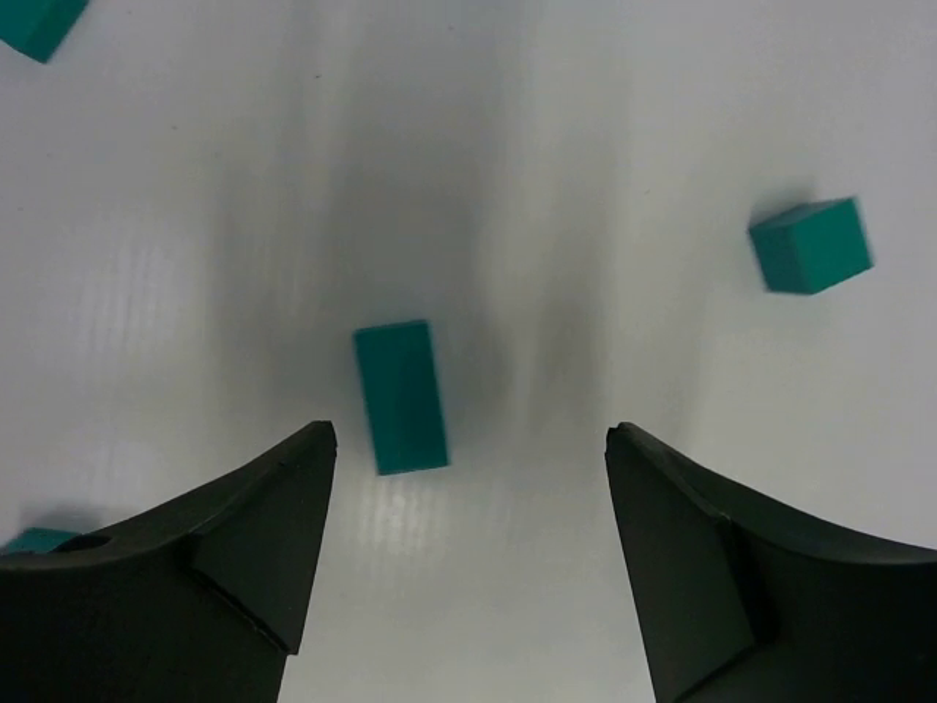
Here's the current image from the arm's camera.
If you stood where the camera is, facing the same way, which way, left or right, would you turn your head to look straight at the cube at (811, 243)? right
Answer true or false: the cube at (811, 243) is to the left of the bar block at (401, 396). false
